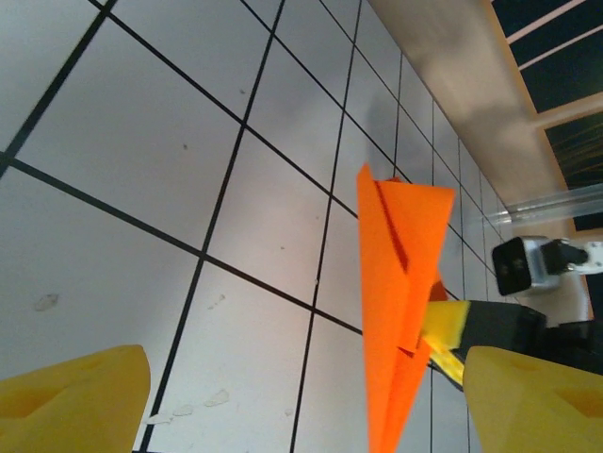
Operator: Would you say the spot at pixel column 117, row 114 sits under 45cm away from the camera?
Robot: yep
Operator: How big is the depth gap between the spot at pixel column 339, row 21 and the spot at pixel column 329, row 256, in cm? Round it. Tell me briefly.
Robot: It's 10cm deeper.
Operator: what is distance of the spot at pixel column 351, row 396 to the camera
(in cm) Round it. Tell me briefly.
Robot: Roughly 29cm from the viewpoint.
